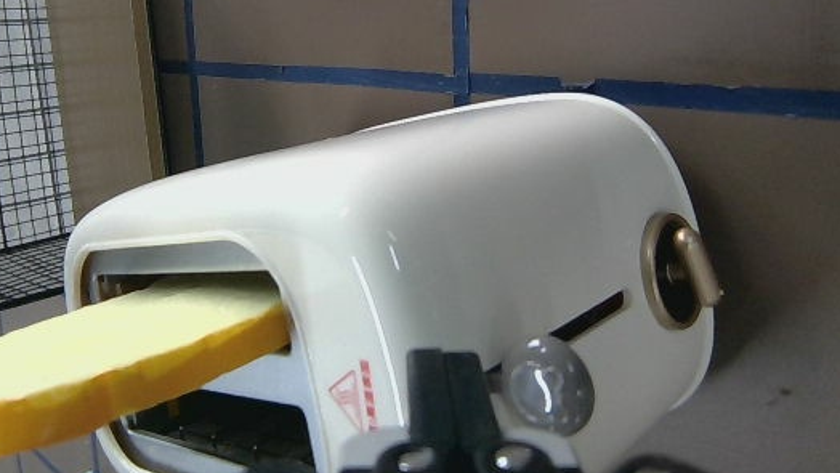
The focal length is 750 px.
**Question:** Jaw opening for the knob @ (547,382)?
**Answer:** 2.3 centimetres

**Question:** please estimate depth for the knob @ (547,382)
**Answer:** 17.5 centimetres

